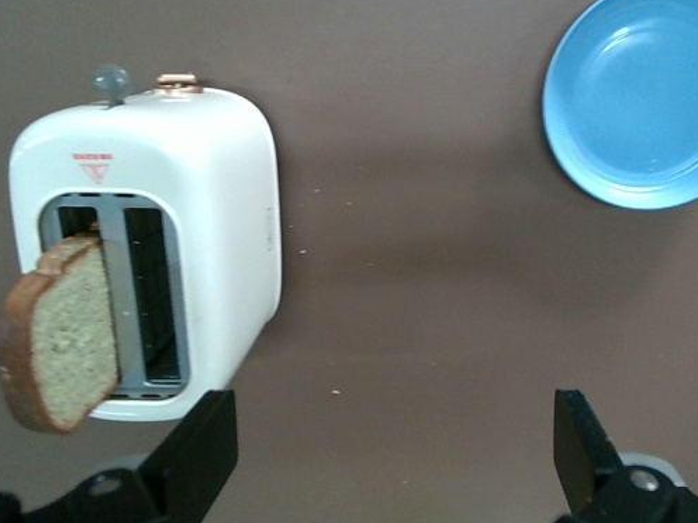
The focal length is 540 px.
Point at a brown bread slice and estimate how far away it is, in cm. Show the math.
Location: (56, 347)
Edge pixels: (44, 253), (66, 433)
Apparent size = √((66 − 44)² + (433 − 253)²) = 181 px
True size ≈ 10.8 cm
Depth = focal length × true size / apparent size = 540 × 10.8 / 181 = 32.2 cm
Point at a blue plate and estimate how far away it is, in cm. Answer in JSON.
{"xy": [659, 82], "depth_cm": 47.9}
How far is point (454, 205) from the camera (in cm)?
51.2
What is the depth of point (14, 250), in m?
0.517
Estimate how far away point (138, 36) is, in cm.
46.7
